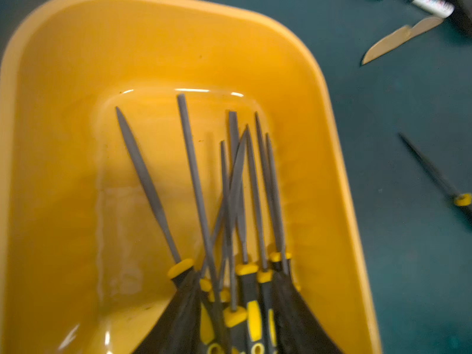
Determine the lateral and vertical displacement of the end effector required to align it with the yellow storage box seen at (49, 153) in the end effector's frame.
In the gripper's frame, pointing the fingers straight at the yellow storage box seen at (49, 153) calls for a shift of 0.096 metres to the left and 0.051 metres up.

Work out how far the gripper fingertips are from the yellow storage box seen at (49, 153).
The gap between the jaw tips and the yellow storage box seen at (49, 153) is about 0.113 metres.

